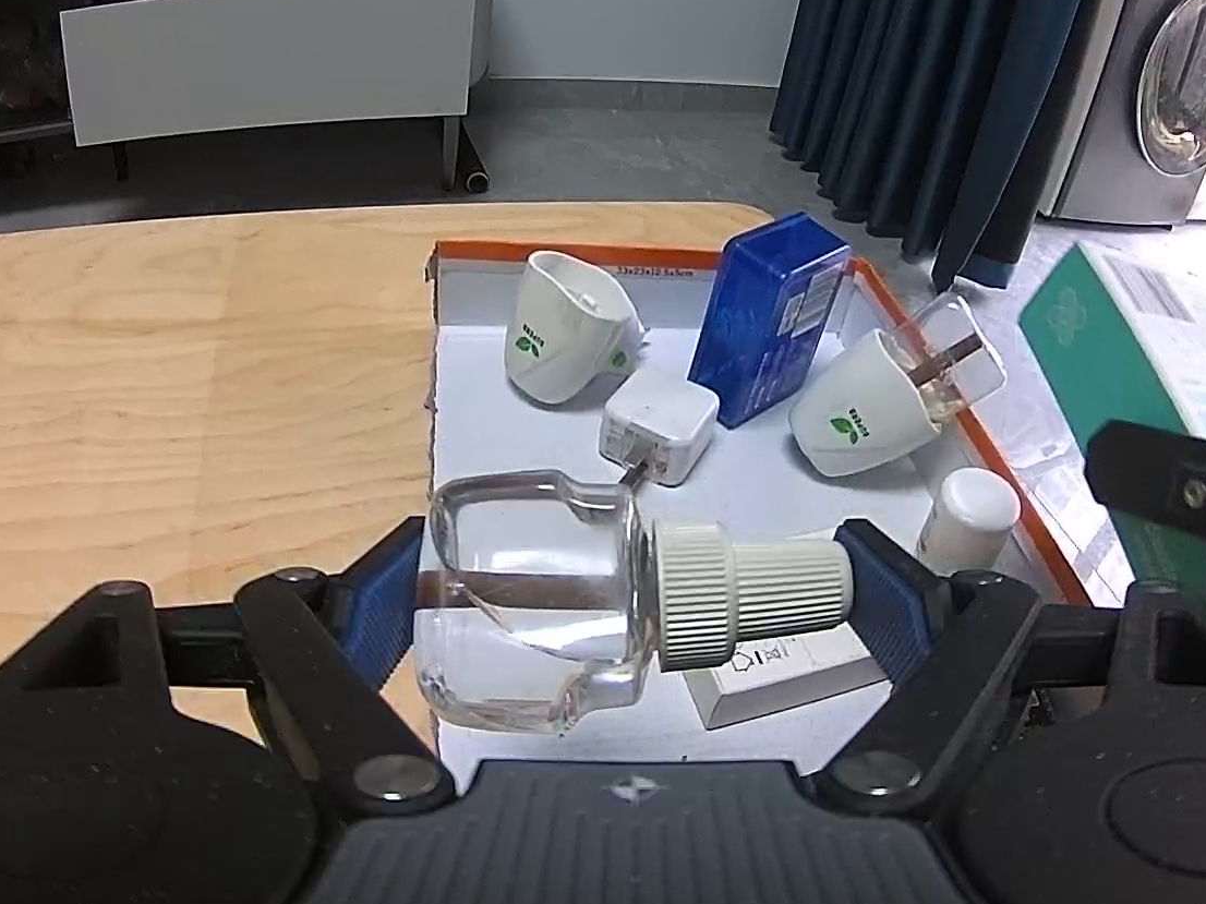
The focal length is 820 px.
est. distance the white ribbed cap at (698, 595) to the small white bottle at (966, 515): 183 mm
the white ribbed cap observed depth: 127 mm
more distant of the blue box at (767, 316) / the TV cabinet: the TV cabinet
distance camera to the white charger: 332 mm
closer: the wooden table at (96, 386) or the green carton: the green carton
